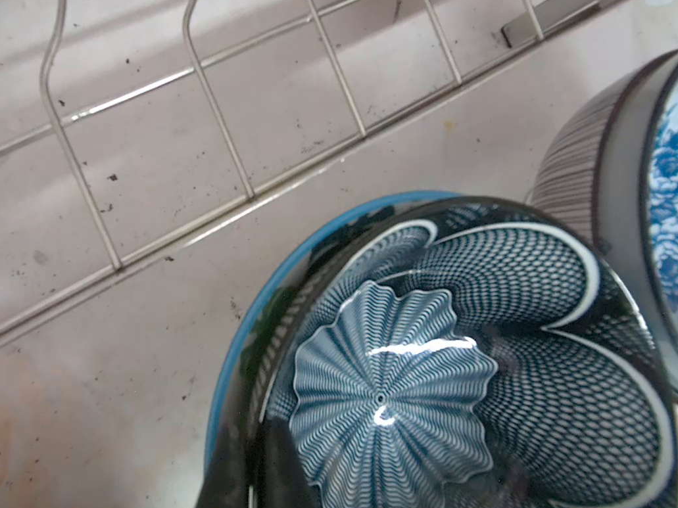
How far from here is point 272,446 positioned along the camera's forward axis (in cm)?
8.7

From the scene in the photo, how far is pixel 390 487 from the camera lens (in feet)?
0.499

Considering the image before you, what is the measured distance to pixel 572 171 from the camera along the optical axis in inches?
6.03

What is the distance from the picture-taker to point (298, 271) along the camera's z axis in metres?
0.103

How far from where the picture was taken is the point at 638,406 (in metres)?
0.140

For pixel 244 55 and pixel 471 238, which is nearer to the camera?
pixel 471 238

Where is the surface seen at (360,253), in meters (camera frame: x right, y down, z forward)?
(0.004, -0.001, 0.106)

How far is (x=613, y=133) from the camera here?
5.56 inches

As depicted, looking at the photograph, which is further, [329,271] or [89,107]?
[89,107]

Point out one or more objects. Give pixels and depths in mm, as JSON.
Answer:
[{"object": "dark blue petal bowl", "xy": [426, 405], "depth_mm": 159}]

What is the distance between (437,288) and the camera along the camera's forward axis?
0.148 meters

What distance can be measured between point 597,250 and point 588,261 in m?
0.014

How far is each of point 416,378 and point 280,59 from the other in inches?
4.58

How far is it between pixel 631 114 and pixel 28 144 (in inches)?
7.13

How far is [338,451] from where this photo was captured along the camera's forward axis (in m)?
0.145

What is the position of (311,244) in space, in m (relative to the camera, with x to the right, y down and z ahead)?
(-0.007, -0.003, 0.108)

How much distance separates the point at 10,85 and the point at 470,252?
0.150 metres

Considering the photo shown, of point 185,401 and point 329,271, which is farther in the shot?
point 185,401
